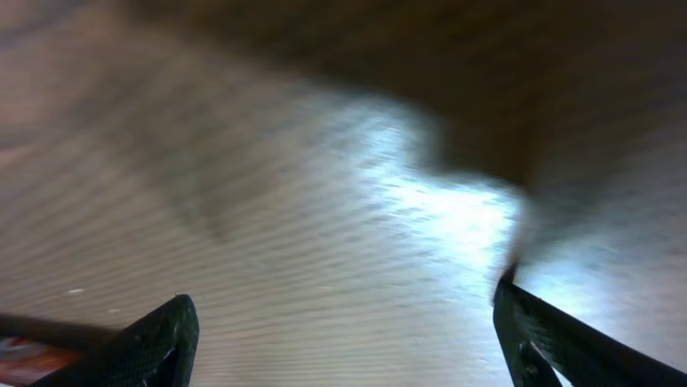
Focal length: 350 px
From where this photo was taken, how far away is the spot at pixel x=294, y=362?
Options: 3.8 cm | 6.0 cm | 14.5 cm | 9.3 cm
14.5 cm

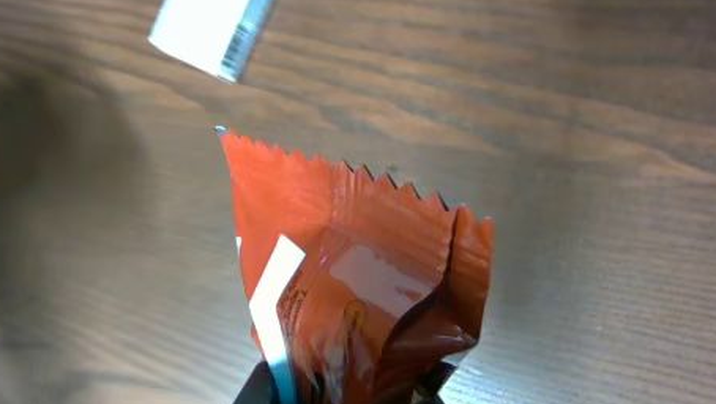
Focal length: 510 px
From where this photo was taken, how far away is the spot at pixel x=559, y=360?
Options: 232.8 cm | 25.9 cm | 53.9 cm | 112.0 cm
25.9 cm

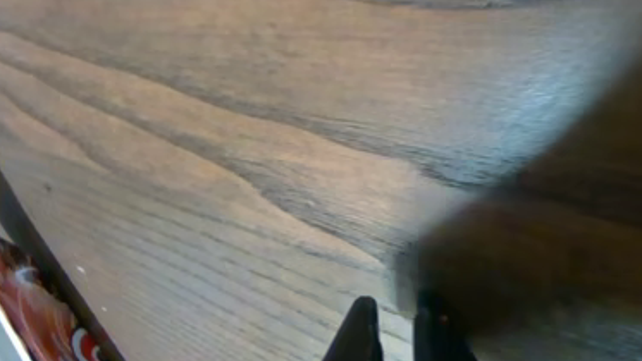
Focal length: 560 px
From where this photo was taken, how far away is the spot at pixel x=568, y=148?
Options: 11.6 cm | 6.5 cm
6.5 cm

